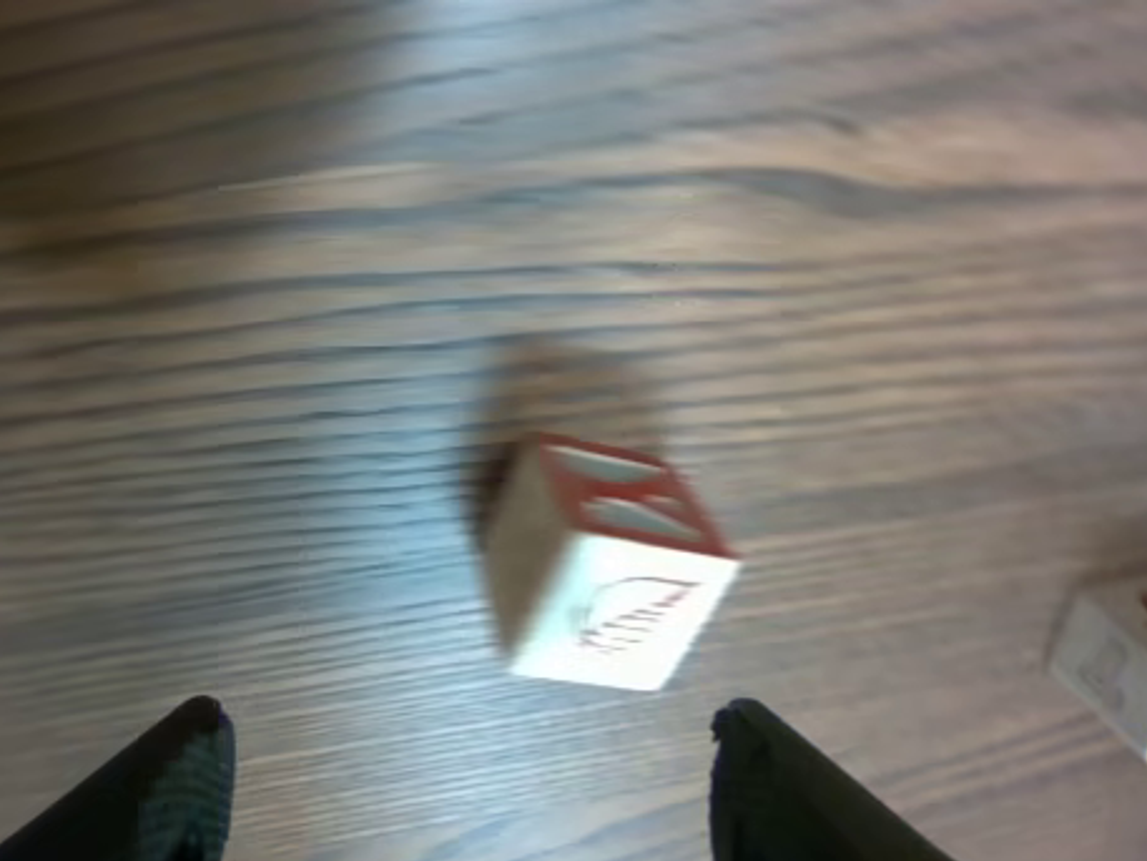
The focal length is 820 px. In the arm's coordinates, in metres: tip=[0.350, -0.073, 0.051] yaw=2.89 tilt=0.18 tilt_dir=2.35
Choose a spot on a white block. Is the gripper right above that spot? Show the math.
White block: pixel (613, 563)
Spot straight below the gripper: (407, 469)
Gap right in the picture ≈ 0.029 m
Gap up in the picture ≈ -0.002 m
Picture right, in the arm's axes = (cos(yaw), sin(yaw)) = (cos(2.89), sin(2.89)) = (-0.969, 0.249)
Picture up, in the arm's axes = (-sin(yaw), cos(yaw)) = (-0.249, -0.969)
Move = gap right * picture right + gap up * picture up = 0.029 * (-0.969, 0.249) + (-0.002) * (-0.249, -0.969) = (-0.028, 0.009) m
New position = tip + move = (0.350, -0.073) + (-0.028, 0.009) = (0.322, -0.064) m
Distance to move = sqrt((-0.028)^2 + 0.009^2) = 0.029 m
Lined up (within 0.02 m)? 0.029 >= 0.02, so no
